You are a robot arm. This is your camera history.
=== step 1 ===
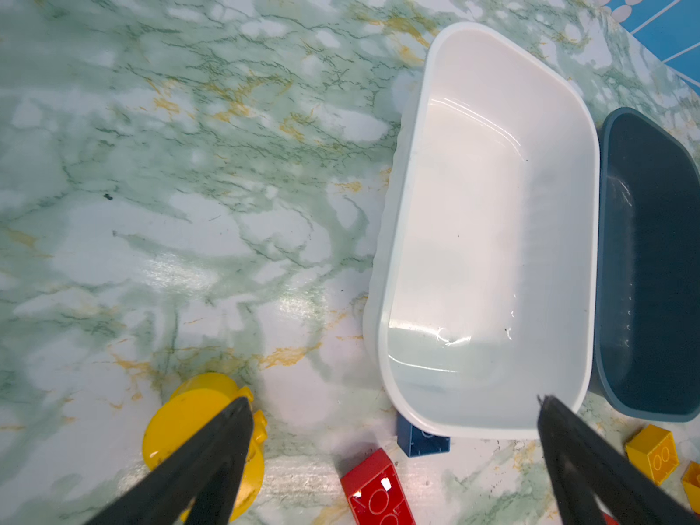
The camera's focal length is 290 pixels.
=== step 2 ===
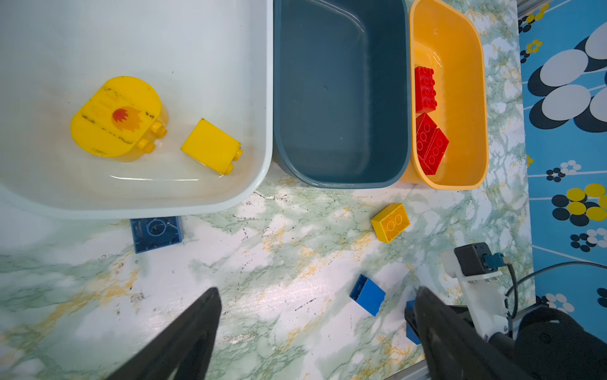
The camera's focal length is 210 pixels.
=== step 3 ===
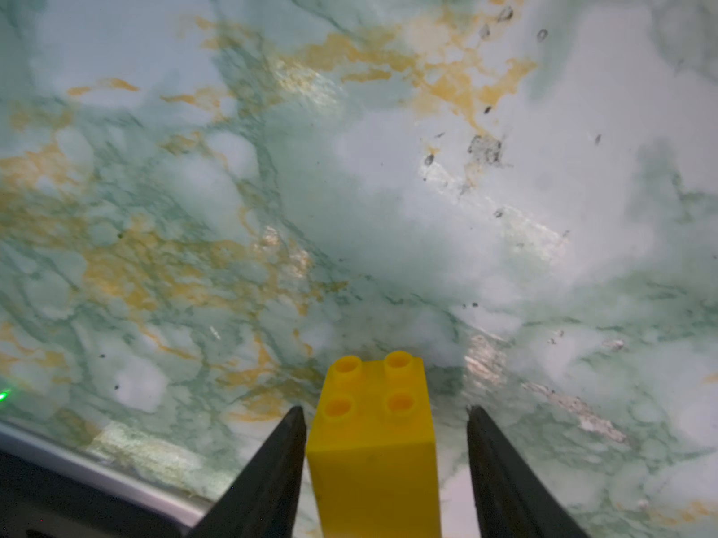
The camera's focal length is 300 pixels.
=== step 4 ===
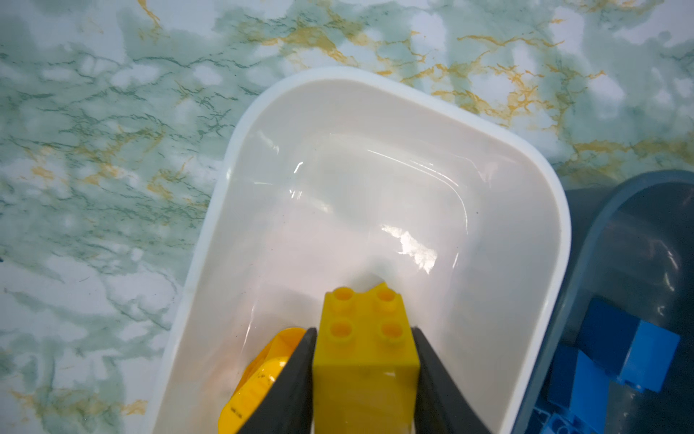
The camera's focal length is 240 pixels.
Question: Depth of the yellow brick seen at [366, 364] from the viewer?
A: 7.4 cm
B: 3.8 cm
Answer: A

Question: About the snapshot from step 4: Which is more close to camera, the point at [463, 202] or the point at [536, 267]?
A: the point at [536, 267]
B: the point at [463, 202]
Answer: A

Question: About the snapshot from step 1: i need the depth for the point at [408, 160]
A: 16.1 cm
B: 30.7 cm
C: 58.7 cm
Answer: A

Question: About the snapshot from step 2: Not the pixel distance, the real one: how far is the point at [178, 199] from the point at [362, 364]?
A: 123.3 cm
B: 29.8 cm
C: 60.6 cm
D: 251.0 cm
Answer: B

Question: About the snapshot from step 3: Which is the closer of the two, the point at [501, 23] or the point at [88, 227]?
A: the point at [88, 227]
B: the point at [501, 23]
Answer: B

